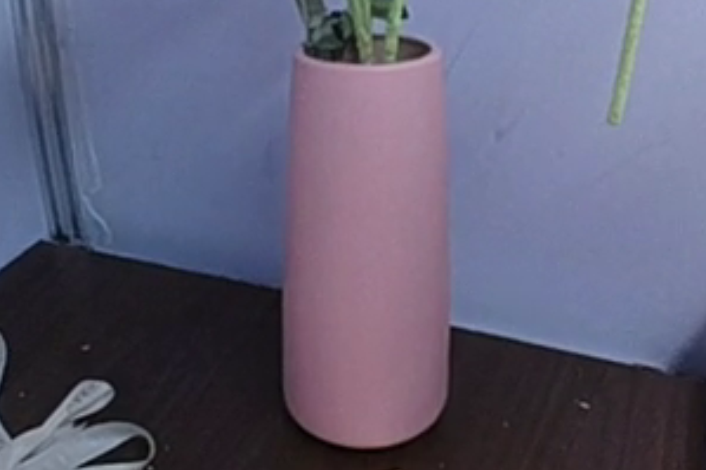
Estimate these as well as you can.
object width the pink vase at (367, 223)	10.2 centimeters
